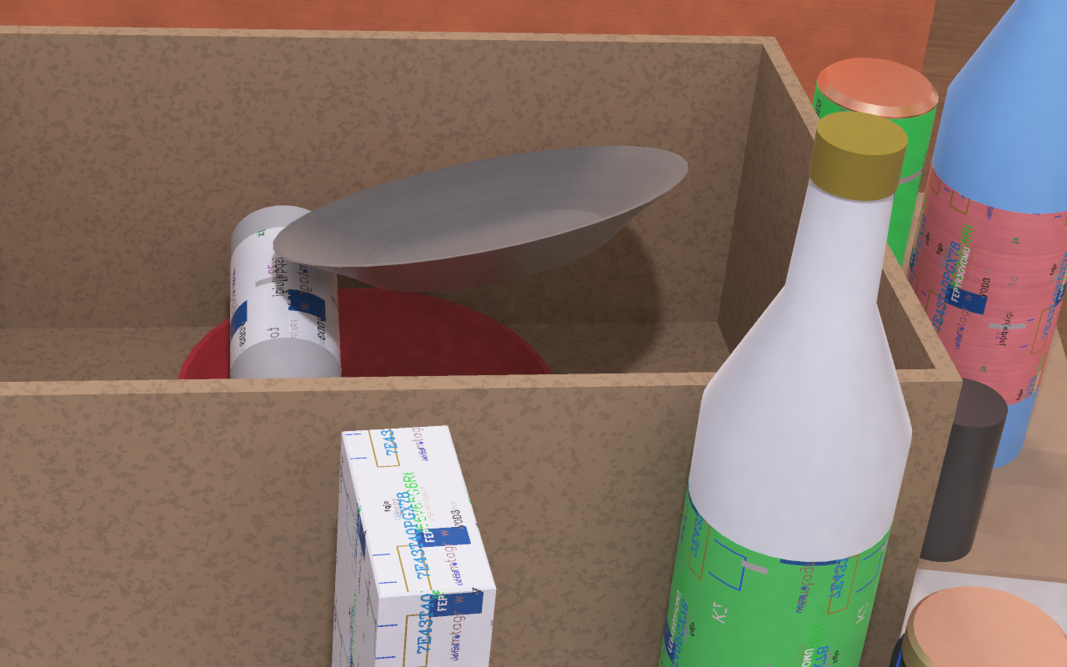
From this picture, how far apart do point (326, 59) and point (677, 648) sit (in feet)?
1.203

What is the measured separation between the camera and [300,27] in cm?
151.0

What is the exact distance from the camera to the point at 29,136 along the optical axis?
0.992m

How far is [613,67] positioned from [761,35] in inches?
20.04

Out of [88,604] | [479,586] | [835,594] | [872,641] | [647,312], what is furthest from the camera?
[647,312]

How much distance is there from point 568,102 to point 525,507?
0.299 m

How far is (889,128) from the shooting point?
0.675 m

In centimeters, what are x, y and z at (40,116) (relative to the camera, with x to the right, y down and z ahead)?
(-23.8, -10.5, 98.7)

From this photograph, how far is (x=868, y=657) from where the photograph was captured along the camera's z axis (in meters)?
0.862

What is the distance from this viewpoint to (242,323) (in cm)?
92.3

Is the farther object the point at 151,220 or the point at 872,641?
the point at 151,220

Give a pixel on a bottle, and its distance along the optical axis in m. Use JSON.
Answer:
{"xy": [801, 438], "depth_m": 0.700}

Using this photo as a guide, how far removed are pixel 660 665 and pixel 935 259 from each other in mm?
281

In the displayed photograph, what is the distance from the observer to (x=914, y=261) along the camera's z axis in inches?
39.25

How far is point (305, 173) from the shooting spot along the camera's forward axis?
102.6cm

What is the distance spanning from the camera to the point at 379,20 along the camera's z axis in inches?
59.25

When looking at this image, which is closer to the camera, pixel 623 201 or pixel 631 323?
pixel 623 201

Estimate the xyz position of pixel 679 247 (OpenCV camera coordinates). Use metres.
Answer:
(0.077, -0.046, 1.083)
